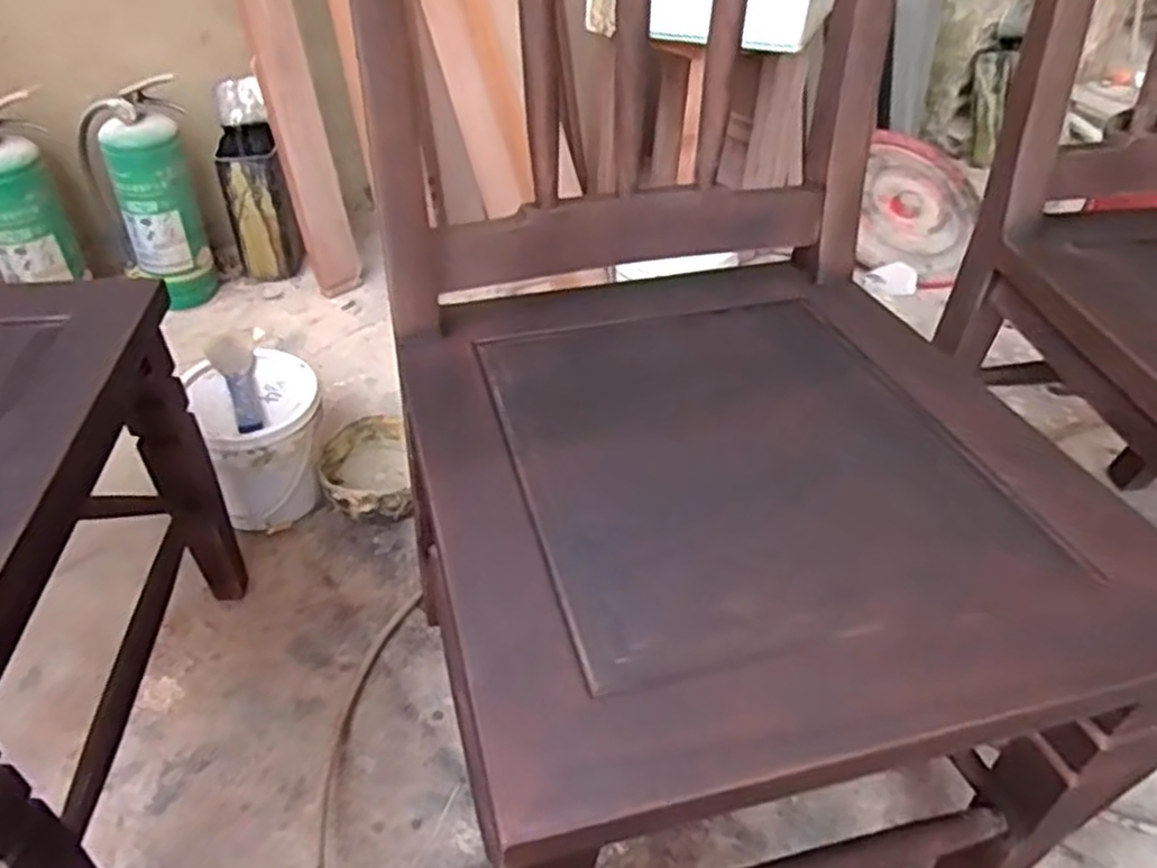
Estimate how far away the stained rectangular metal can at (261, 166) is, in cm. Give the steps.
Endpoints: (225, 79), (279, 281)
True size ≈ 39.5 cm
Apparent size = √((279 - 225)² + (281 - 79)²) = 209 px
Focal length ≈ 810 px
Distance = focal length × true size / apparent size = 810 × 39.5 / 209 = 153.1 cm
